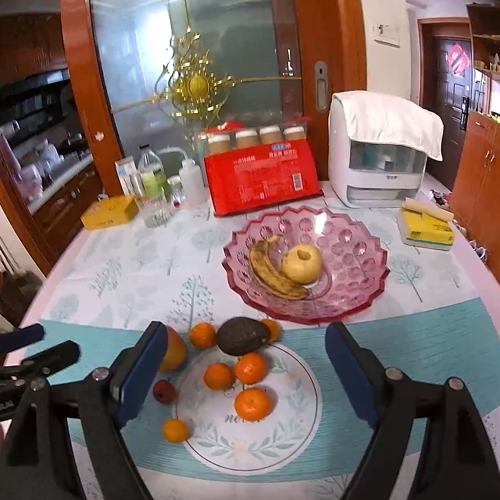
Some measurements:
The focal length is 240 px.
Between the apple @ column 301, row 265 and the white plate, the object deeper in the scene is the apple.
